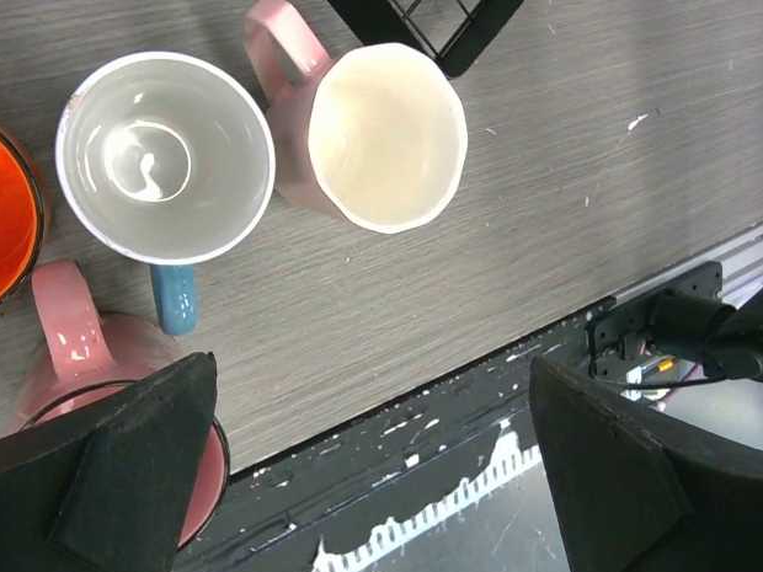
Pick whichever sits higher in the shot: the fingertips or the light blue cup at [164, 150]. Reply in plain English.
In the shot, the light blue cup at [164, 150] appears higher than the fingertips.
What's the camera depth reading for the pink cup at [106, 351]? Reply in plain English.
Approximately 20.8 centimeters.
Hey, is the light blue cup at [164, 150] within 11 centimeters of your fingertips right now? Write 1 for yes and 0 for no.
0
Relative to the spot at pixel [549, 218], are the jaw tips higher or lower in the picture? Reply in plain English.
The jaw tips are lower in the picture.
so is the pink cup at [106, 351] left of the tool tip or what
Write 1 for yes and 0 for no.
1
